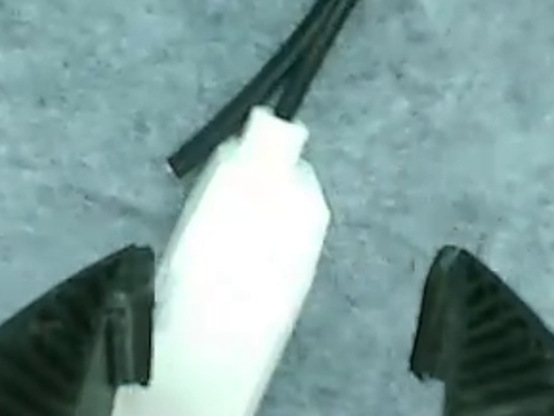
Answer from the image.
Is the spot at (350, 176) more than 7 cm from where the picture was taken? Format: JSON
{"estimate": true}
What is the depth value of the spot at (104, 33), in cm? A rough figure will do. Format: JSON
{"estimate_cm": 15}
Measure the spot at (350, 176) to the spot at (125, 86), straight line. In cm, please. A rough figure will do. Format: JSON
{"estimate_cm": 4}
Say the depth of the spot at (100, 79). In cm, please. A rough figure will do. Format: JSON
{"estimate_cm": 15}
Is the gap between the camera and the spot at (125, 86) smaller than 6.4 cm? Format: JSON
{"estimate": false}
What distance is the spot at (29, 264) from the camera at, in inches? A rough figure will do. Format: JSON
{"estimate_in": 6}
